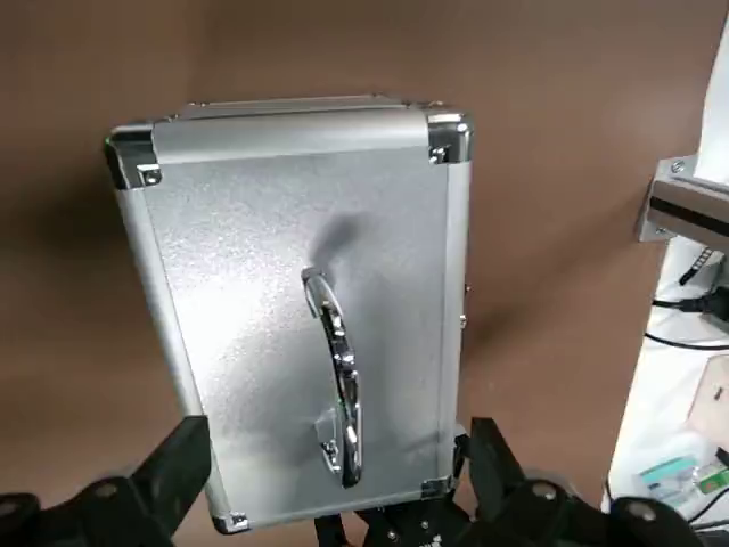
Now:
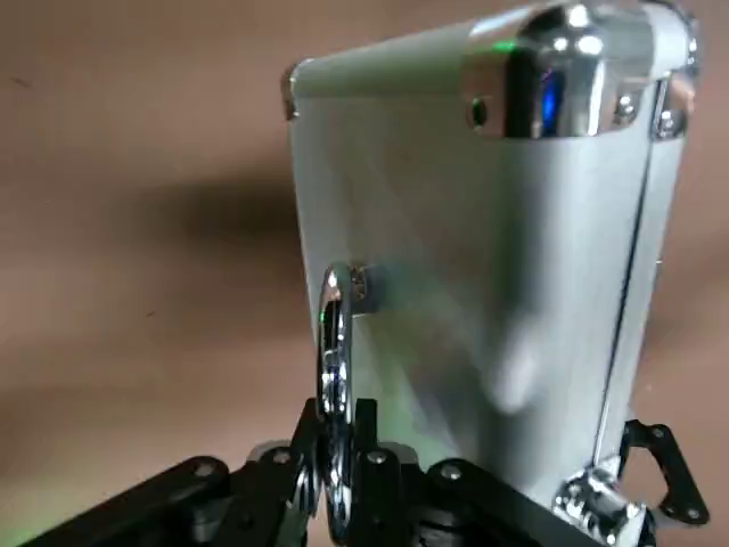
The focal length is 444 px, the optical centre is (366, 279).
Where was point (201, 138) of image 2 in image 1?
[4, 168]
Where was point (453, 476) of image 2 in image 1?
on the gripper
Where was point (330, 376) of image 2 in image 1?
moved
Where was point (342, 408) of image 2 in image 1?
moved
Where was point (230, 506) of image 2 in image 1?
on the gripper
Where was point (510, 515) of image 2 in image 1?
on the gripper
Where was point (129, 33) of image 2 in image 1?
out of view
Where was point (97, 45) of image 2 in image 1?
out of view
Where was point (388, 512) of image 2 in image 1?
on the gripper
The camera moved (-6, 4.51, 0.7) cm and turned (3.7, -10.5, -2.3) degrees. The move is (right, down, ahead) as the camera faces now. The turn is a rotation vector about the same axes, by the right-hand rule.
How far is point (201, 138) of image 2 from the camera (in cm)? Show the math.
In image 1: (4, 168)
Lens distortion: small
With the camera's turn undone = (4, 168) rotated by (-3.7, 10.5, 2.3) degrees = (130, 198)
Disparity in x = 130 - 201 = -71 px
Pixels from centre = 130 - 366 = -236 px
Depth = (focal length * move right - pixels from centre * move ahead) / disparity = (444 * (-6) - (-236) * 0.7) / (-71) = (-2664 - (-165.2)) / (-71) = -2498.8 / (-71) = 35.2 cm
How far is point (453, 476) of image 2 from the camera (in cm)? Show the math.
In image 1: it moves with the camera, so can't triangulate
Depth ~ 10.1 cm
